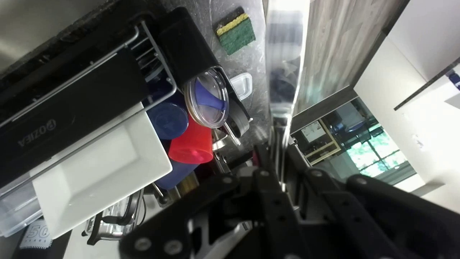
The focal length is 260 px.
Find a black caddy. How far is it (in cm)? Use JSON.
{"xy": [187, 42], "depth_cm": 34.8}
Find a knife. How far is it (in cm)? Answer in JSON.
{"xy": [283, 83], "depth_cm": 14.9}
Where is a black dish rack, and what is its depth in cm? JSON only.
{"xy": [100, 94], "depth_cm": 34.9}
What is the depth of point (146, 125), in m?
0.330
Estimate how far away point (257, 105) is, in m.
1.006
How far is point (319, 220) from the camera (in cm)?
10.2
